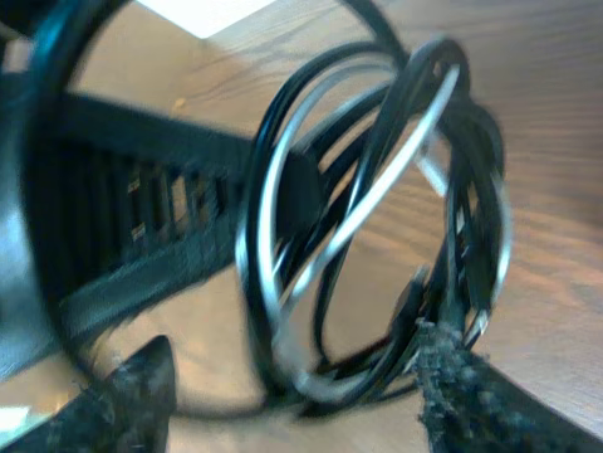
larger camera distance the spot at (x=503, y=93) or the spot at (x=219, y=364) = spot at (x=219, y=364)
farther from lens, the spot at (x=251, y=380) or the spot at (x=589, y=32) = spot at (x=251, y=380)
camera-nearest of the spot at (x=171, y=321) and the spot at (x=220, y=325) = spot at (x=220, y=325)
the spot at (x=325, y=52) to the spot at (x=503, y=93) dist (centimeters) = 24.6
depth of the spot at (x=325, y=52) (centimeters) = 48.9
